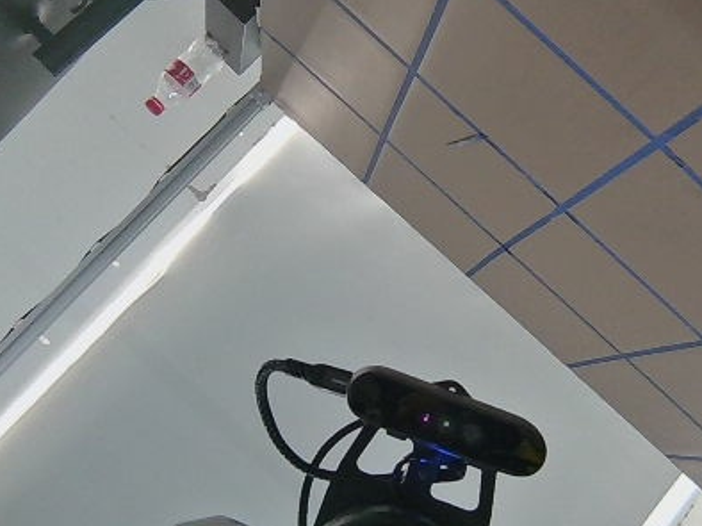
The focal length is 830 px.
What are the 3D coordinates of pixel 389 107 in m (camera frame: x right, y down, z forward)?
(0.052, -0.205, 1.120)

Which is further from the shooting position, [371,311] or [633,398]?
[371,311]

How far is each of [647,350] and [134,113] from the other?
1852 mm

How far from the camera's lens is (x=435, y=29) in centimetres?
87.4

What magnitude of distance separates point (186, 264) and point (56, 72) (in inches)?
51.76

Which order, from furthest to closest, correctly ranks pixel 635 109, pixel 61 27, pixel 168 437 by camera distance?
pixel 168 437 → pixel 61 27 → pixel 635 109

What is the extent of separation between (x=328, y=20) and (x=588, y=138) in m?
0.389

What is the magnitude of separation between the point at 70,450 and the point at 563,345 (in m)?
1.576

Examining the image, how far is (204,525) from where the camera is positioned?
27.2cm

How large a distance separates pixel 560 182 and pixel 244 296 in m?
1.627

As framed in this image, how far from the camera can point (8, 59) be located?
117.1cm

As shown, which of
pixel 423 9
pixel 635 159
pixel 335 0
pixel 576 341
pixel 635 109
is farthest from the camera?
pixel 576 341

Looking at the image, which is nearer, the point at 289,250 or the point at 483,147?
the point at 483,147

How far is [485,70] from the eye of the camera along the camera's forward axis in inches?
34.04

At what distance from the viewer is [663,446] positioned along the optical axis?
1.389m

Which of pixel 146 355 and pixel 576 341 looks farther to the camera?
pixel 146 355

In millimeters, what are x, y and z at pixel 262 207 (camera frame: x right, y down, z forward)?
(-260, -162, 2491)

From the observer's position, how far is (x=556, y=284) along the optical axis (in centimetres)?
117.0

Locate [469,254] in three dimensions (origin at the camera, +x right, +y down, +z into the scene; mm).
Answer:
(192, -14, 1340)

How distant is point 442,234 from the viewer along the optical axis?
4.481 feet

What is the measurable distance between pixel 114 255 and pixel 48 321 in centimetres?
15.2

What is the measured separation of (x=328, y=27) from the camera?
106.3cm

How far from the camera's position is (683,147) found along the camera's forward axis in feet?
2.356
